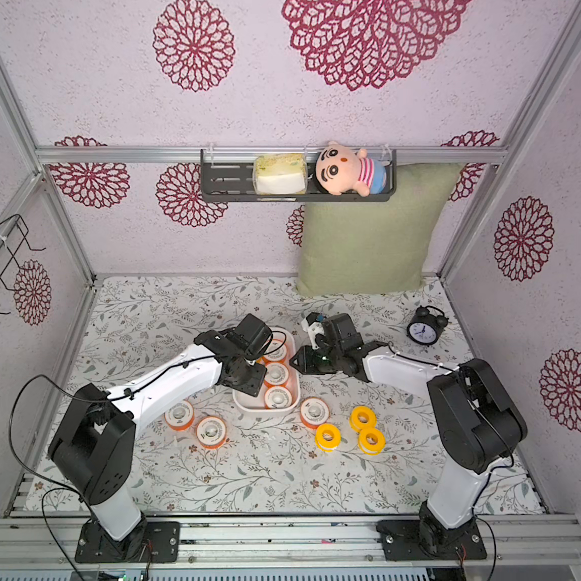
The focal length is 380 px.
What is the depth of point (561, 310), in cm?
82.4
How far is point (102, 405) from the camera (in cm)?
48.3
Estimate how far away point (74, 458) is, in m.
0.47
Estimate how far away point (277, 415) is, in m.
0.93
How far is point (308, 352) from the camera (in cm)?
86.9
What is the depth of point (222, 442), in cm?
88.3
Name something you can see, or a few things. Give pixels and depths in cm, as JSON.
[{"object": "orange tape roll", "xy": [211, 432], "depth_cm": 90.0}, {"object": "yellow tape roll top", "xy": [361, 417], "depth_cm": 91.7}, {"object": "orange tape roll", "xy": [314, 412], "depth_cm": 93.3}, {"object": "green pillow", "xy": [348, 247], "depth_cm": 103.2}, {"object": "plush doll", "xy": [340, 169], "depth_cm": 85.9}, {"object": "yellow green sponge pack", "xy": [274, 174], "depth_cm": 92.3}]
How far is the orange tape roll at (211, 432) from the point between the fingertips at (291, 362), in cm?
26.5
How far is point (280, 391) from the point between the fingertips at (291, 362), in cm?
7.9
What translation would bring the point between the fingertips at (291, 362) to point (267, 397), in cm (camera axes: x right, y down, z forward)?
-6.5, 8.5, -2.5
